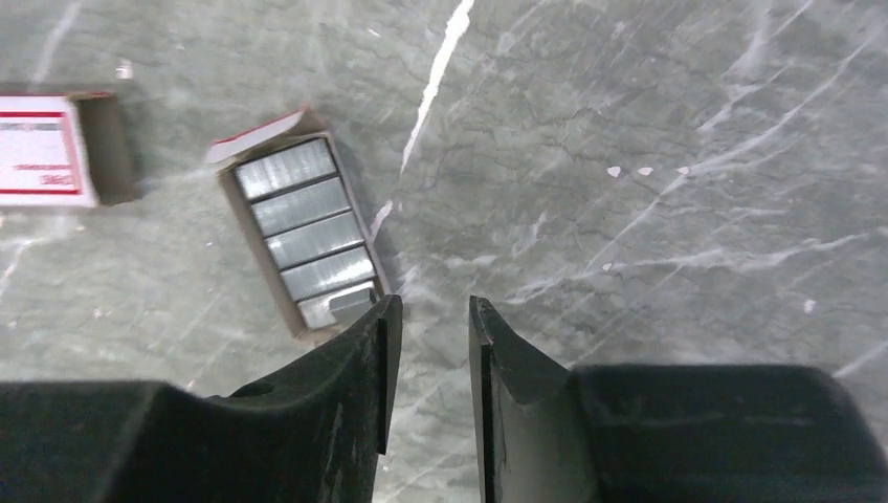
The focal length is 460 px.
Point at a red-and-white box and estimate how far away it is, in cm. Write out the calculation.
Pixel: (66, 161)
Edges: (68, 94), (68, 205)
Span in the image = 205 - 94 = 111 px
True span: about 3.7 cm
Depth = focal length * true span / span in the image = 460 * 3.7 / 111 = 15.3 cm
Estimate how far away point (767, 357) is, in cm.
17.9
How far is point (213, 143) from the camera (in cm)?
16.2
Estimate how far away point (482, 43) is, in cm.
14.9
